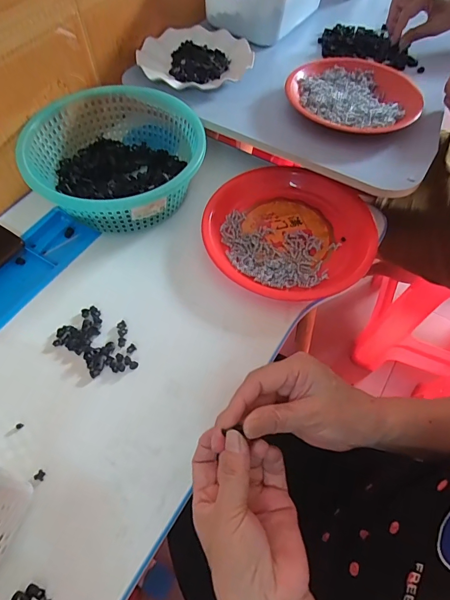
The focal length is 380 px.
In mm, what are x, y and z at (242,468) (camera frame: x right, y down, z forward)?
(12, 117, 265)

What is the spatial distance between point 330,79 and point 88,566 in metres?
0.727

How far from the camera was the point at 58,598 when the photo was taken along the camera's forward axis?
33.5 cm

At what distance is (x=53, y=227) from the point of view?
1.872 ft

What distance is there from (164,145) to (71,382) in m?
0.402

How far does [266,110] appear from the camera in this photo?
0.562 metres

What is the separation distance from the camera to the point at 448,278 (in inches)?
28.05

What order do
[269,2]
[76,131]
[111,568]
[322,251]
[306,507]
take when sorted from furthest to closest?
[269,2]
[76,131]
[322,251]
[306,507]
[111,568]

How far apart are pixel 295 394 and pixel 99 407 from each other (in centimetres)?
23.5

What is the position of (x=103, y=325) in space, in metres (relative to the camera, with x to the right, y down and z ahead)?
(-0.149, 0.032, 0.470)

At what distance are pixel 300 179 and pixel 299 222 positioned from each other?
2.94 inches

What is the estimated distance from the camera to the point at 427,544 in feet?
0.771

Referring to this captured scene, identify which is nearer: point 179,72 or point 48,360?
point 48,360

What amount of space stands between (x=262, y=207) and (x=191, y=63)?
1.041ft

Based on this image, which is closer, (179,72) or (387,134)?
(387,134)

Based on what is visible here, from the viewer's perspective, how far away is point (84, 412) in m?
0.419

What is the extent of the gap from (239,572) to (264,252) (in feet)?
1.207

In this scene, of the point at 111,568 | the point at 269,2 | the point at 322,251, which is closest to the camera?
the point at 111,568

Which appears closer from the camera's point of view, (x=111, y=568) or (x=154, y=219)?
(x=111, y=568)

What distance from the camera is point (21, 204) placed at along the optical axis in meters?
0.593

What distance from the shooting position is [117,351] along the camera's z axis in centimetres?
45.0

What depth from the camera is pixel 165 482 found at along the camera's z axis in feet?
1.253

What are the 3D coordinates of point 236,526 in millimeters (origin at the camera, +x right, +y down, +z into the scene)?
(7, 149, 252)
